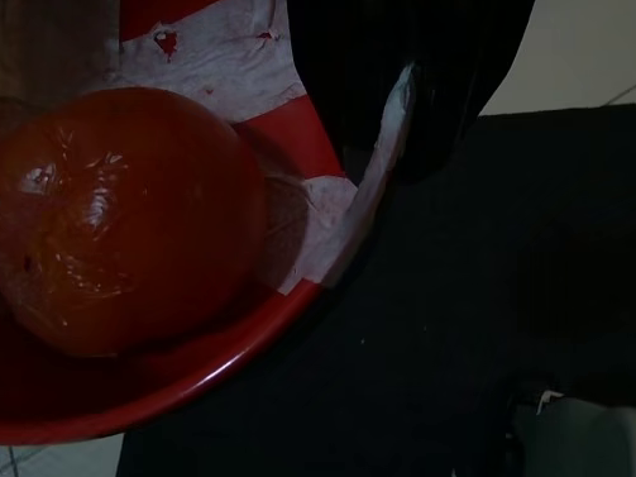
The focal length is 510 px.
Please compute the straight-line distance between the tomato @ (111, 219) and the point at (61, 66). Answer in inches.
Approximately 3.3 inches.
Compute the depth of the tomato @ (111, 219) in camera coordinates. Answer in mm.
Close to 99 millimeters.
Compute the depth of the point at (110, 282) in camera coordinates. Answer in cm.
Depth: 10.1 centimeters.
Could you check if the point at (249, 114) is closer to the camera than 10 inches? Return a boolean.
true
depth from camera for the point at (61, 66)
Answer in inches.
The camera is 6.1 inches from the point at (61, 66).
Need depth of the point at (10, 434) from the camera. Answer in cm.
Estimated at 9.1 centimeters.
